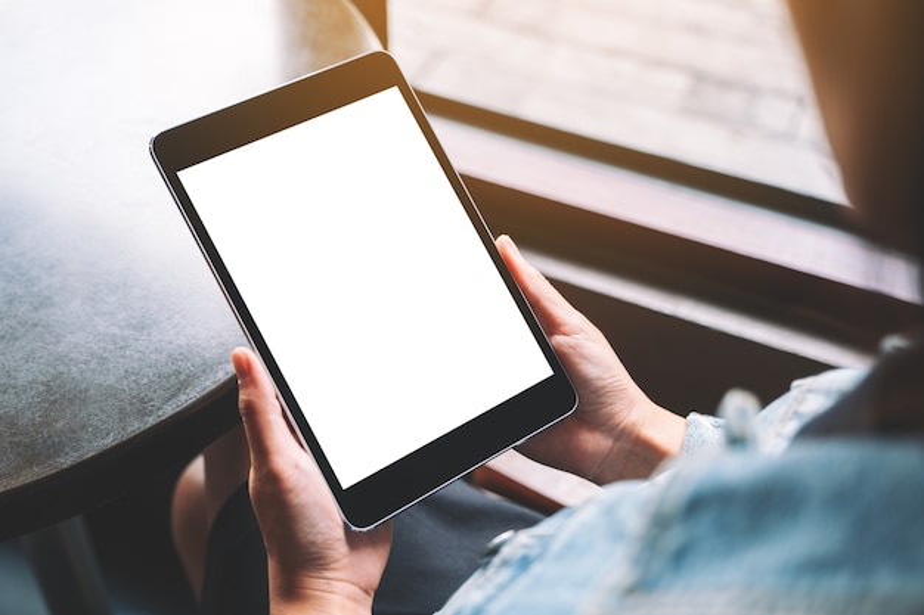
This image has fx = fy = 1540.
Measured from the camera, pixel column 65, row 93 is 31 inches away.
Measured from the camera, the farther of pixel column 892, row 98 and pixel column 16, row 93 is pixel column 16, row 93.
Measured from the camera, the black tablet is 28 inches away.
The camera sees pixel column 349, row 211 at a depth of 28 inches.
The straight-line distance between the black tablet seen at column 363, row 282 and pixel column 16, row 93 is 8 inches.
